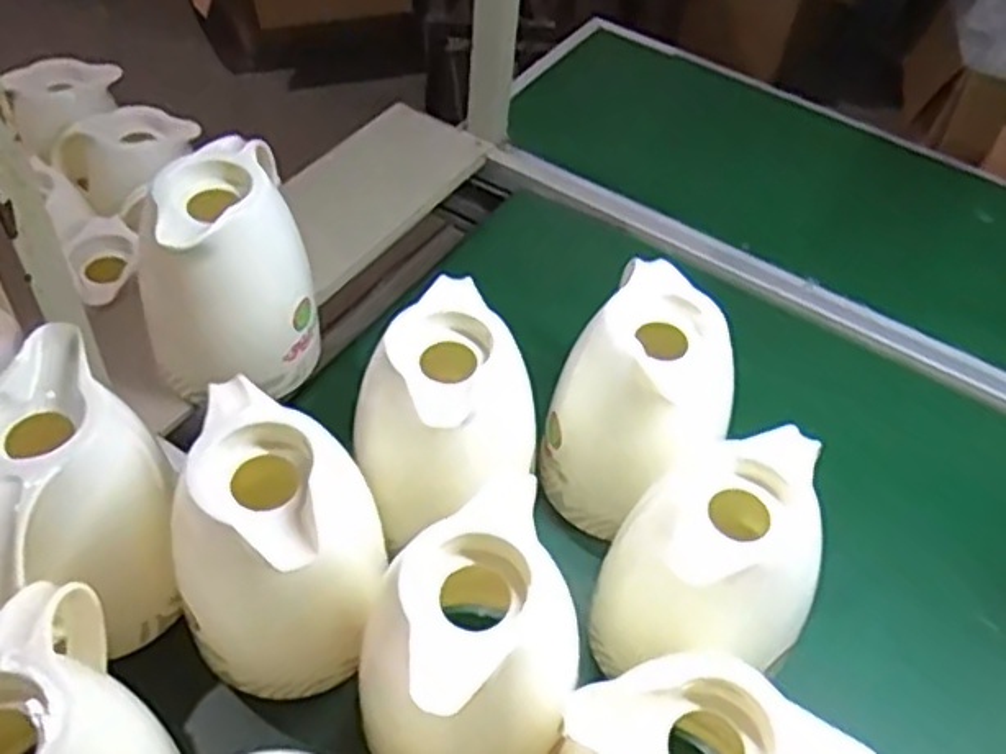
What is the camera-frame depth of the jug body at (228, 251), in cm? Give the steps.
Edge pixels: (224, 137), (276, 399)
True span across the line of sight ≈ 22.7 cm
Span in the image = √((276 − 224)² + (399 − 137)²) = 267 px
Focal length ≈ 940 px
Depth = focal length × true span ÷ span in the image = 940 × 22.7 ÷ 267 = 79.9 cm
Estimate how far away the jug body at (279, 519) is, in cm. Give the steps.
Edge pixels: (246, 377), (246, 694)
True span across the line of sight ≈ 21.4 cm
Span in the image = 694 − 377 = 317 px
Depth = focal length × true span ÷ span in the image = 940 × 21.4 ÷ 317 = 63.5 cm
